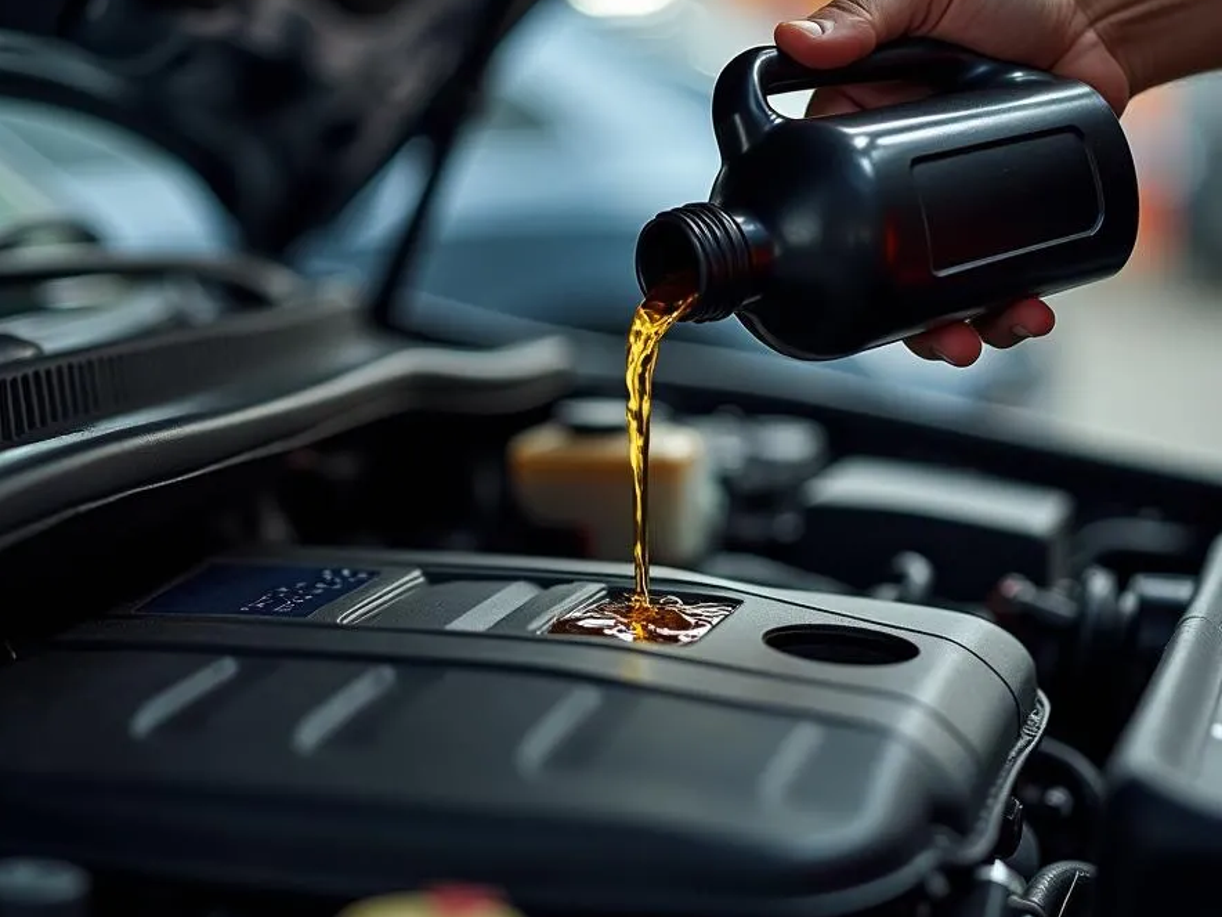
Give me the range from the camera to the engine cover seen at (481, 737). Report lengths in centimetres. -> About 122cm.
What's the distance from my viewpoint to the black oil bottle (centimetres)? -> About 138cm.
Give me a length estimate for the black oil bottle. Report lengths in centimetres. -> About 24cm.
